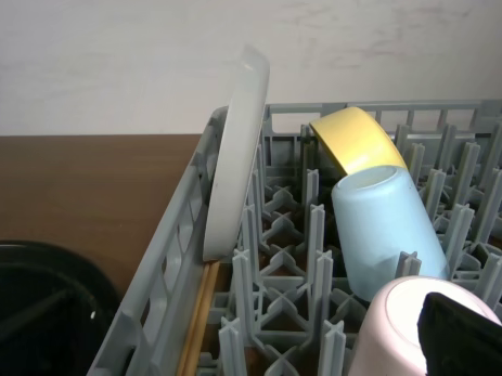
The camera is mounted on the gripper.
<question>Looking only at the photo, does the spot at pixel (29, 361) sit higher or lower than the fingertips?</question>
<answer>lower</answer>
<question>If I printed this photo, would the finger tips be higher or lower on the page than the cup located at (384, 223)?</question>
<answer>lower</answer>
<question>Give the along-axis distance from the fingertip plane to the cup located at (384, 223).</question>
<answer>141 mm</answer>
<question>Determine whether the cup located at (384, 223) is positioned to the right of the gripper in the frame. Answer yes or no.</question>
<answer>yes</answer>
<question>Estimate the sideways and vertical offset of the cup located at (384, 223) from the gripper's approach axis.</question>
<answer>right: 94 mm, down: 59 mm</answer>
